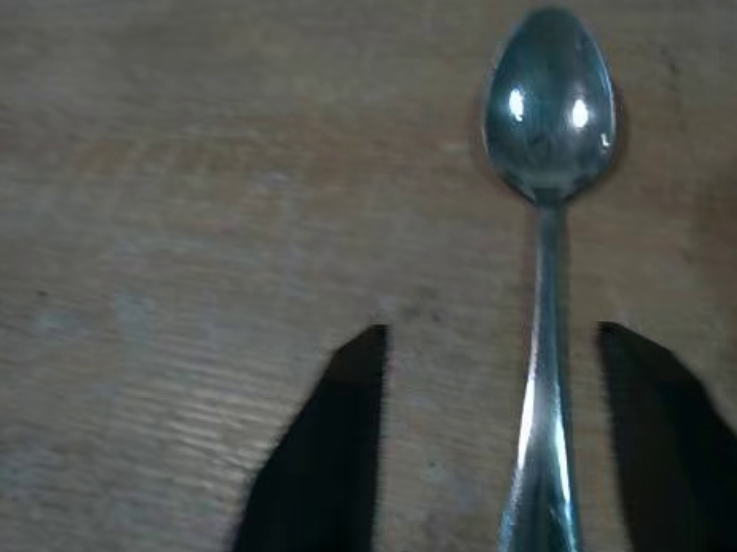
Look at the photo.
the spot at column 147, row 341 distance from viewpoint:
0.192 m
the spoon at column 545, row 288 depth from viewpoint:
0.172 m
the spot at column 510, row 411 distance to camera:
0.157 m
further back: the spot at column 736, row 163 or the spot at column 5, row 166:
the spot at column 5, row 166
